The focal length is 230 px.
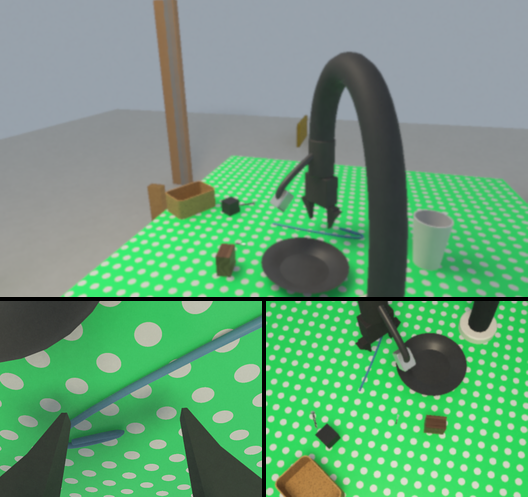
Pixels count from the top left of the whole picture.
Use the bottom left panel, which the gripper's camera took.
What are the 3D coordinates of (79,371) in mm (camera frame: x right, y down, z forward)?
(-30, -16, 135)

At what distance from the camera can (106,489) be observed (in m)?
0.257

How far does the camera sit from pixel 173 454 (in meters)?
0.199

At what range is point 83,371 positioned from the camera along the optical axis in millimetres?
135

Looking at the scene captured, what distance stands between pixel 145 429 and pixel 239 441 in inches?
3.00

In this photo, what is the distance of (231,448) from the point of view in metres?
0.189

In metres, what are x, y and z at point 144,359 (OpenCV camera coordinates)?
(0.008, -0.022, 0.127)

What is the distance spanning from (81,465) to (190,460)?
146 mm

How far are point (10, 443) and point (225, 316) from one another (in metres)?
0.185

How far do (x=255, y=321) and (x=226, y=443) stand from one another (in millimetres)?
109

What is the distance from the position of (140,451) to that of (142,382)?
3.30 inches

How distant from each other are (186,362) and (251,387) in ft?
0.161

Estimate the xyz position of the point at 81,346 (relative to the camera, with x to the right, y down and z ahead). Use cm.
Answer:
(-2.6, -2.8, 12.2)

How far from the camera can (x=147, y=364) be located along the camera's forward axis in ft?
0.425

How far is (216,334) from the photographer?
0.375ft

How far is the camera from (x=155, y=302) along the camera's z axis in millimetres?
104

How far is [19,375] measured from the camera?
0.139m

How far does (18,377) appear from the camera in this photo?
0.140 meters
